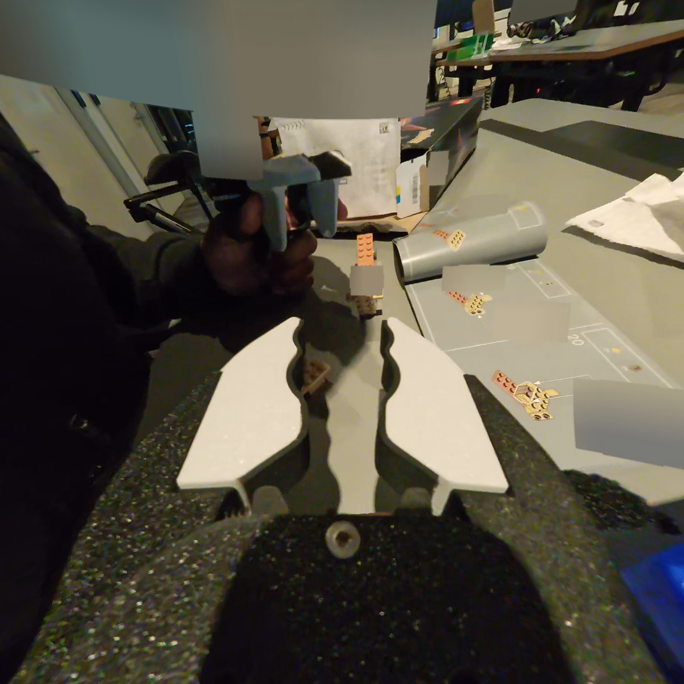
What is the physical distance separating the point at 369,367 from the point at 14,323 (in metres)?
0.214

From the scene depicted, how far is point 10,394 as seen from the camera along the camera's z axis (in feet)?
0.510

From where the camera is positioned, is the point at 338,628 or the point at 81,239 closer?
the point at 338,628

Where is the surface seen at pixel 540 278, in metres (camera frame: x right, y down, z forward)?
(0.171, -0.055, 0.247)

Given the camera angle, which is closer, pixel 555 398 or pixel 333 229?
pixel 555 398

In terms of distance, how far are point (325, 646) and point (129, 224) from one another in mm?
3598

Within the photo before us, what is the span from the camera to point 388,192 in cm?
37.4

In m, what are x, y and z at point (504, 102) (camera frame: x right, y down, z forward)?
(1.634, -2.407, 2.883)

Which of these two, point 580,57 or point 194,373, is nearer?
point 194,373

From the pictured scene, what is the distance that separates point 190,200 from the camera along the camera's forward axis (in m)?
3.652

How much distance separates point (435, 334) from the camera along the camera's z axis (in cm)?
22.7

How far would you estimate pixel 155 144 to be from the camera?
3308 millimetres

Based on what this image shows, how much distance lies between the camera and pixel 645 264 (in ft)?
0.786

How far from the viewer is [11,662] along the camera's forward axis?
139 mm

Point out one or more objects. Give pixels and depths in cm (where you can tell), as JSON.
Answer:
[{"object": "roll", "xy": [473, 240], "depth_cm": 25.7}, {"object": "open instruction booklet", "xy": [518, 333]}, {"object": "partly built model", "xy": [366, 252], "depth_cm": 28.3}, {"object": "white paper bag", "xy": [372, 167], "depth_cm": 36.3}]

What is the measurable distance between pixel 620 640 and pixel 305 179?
205mm

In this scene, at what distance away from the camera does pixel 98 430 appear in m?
0.210

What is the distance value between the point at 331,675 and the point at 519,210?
0.321 m
